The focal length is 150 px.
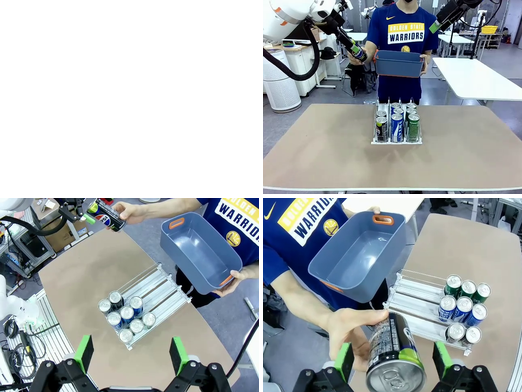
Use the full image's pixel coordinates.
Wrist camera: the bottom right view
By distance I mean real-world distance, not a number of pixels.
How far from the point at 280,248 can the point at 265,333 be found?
2538 millimetres

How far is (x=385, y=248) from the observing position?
36.7 cm

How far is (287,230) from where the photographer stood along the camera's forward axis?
34.3 cm

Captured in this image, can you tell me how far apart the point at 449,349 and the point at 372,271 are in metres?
0.40

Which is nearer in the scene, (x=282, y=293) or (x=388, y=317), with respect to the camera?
(x=388, y=317)

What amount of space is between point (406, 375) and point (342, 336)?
13.8 centimetres

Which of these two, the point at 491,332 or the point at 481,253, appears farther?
the point at 481,253

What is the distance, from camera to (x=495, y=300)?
1.758 feet

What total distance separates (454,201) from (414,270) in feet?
7.66

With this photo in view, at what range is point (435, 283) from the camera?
635mm

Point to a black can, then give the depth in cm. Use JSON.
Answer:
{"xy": [393, 357], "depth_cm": 10.5}

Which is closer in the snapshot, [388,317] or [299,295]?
[388,317]

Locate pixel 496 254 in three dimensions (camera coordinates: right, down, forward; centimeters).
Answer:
(52.5, -20.5, 62.2)

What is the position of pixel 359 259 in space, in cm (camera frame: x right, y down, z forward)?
(-11.0, -11.9, 48.5)

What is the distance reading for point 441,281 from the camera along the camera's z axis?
63.2cm

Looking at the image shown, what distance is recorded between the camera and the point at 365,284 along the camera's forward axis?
356 millimetres

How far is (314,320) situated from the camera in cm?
28.6

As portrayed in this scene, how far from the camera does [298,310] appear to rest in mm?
322
